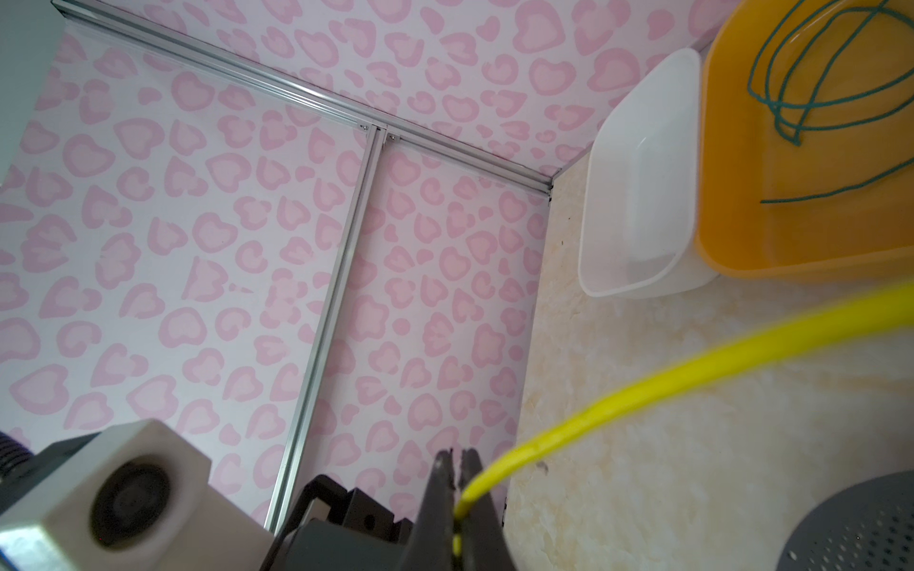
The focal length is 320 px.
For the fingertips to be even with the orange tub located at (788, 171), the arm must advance 218 mm.
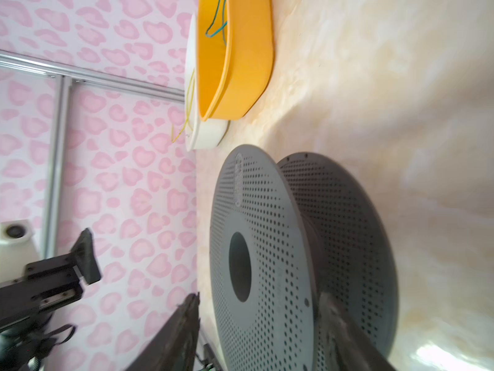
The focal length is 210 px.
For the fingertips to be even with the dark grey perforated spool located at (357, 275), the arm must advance 40 mm.
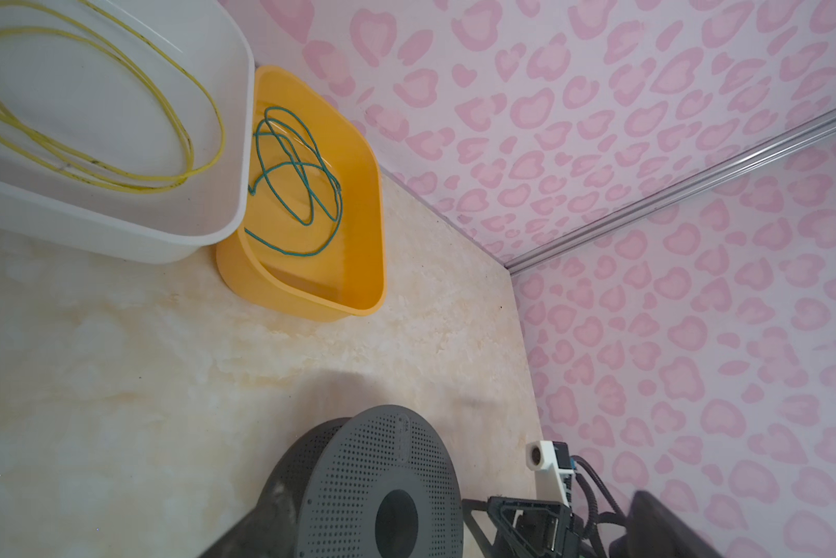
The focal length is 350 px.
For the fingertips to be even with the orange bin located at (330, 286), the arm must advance 321 mm.
